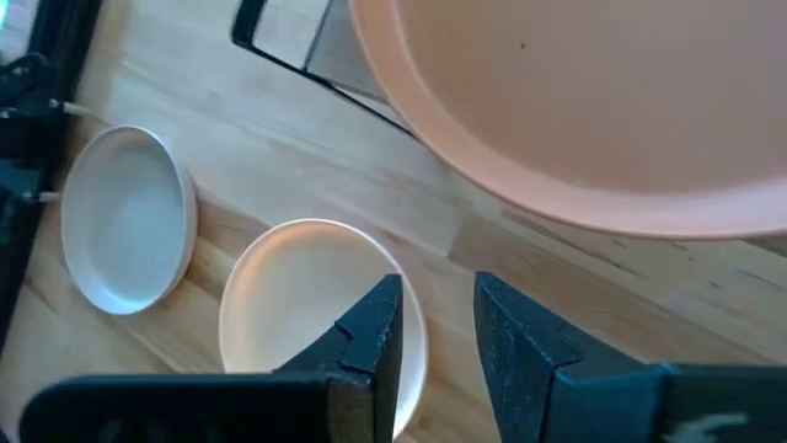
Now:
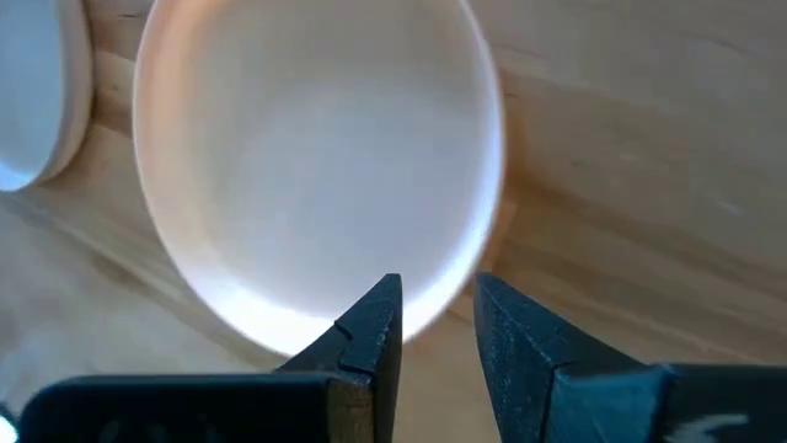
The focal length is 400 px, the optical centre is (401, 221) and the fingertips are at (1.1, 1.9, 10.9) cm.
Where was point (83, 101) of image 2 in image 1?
[186, 263]
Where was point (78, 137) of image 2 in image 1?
[175, 285]
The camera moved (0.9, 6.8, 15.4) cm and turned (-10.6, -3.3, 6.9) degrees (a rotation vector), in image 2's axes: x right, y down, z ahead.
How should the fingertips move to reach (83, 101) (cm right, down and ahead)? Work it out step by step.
In image 1: (186, 263)
Lens distortion: small
Without the rotation = (186, 263) rotated by (10.6, 3.3, -6.9) degrees = (218, 212)
Parallax in x = 218 − 83 = 135 px
Pixels from centre = 218 − 401 = -183 px
Depth = (focal length × move right − pixels from centre × move ahead) / parallax = (400 × 0.9 − (-183) × 15.4) / 135 = (360 − (-2818.2)) / 135 = 3178.2 / 135 = 23.5 cm
Right of the camera ≈ -19.0 cm
Down from the camera ≈ -7.2 cm
Offset = (right, down, depth) − fingertips = (-19.0, -7.2, 23.5) − (1.1, 1.9, 10.9) = (-20.1, -9.1, 12.6) cm
Between the fingers? no
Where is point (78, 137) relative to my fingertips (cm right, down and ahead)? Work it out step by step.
In image 1: (175, 285)
Lens distortion: small
Without the rotation = (175, 285) rotated by (10.6, 3.3, -6.9) degrees = (213, 234)
Parallax in x = 213 − 78 = 135 px
Pixels from centre = 213 − 401 = -188 px
Depth = (focal length × move right − pixels from centre × move ahead) / parallax = (400 × 0.9 − (-188) × 15.4) / 135 = (360 − (-2895.2)) / 135 = 3255.2 / 135 = 24.1 cm
Right of the camera ≈ -19.8 cm
Down from the camera ≈ -5.2 cm
Offset = (right, down, depth) − fingertips = (-19.8, -5.2, 24.1) − (1.1, 1.9, 10.9) = (-20.9, -7.1, 13.2) cm
Between the fingers? no
